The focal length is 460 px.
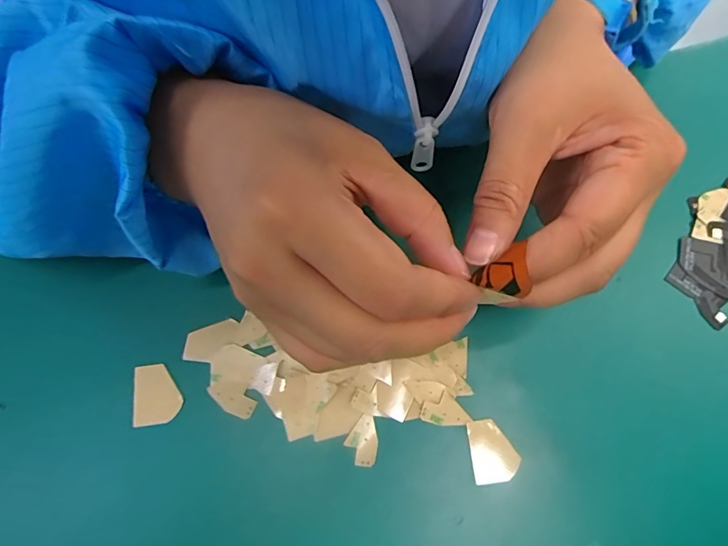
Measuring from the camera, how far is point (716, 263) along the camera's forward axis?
0.817ft

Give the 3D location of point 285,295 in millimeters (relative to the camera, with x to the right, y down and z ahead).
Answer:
(-25, 7, 150)

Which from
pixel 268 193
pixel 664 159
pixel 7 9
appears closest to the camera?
pixel 268 193

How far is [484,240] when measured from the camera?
0.575 feet

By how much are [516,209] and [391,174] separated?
0.05 m

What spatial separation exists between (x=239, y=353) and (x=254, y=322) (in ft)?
0.06

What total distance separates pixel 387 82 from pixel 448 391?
0.486 ft

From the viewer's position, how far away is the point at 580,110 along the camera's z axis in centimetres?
17.0

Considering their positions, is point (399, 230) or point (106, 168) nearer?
point (399, 230)

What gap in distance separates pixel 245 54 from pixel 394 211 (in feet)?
0.30

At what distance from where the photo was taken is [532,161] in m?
0.17

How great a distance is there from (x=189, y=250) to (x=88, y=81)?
0.09 meters

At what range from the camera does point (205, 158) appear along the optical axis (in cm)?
17.4

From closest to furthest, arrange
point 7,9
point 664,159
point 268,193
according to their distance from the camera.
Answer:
point 268,193 < point 664,159 < point 7,9

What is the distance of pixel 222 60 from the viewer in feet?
0.62

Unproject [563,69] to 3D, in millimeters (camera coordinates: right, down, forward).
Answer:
(78, -79, 175)

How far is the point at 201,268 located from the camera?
23.1cm

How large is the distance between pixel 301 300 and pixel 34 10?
0.15 metres

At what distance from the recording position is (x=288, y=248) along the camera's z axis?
0.466 ft

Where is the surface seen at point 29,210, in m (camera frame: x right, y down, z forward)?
(-0.133, -0.025, 0.194)

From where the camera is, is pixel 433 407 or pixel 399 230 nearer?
pixel 399 230

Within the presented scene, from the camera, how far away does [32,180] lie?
0.18m

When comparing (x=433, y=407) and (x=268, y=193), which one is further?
(x=433, y=407)
